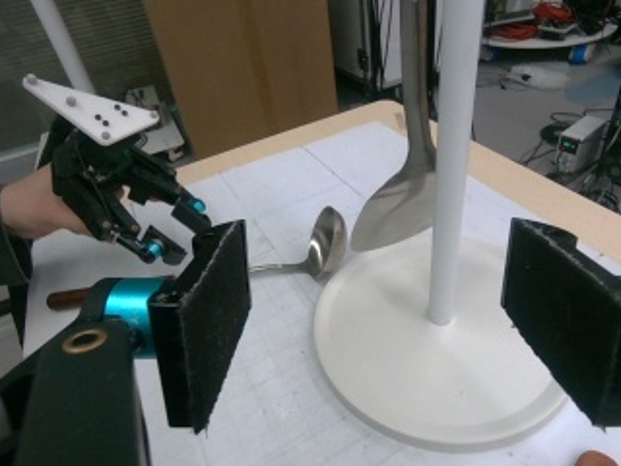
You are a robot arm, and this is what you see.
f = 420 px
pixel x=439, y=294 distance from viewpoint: 12.3 inches
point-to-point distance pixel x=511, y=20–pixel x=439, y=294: 112.3 inches
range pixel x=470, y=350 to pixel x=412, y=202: 4.7 inches
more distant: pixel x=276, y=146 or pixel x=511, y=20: Pixel x=511, y=20
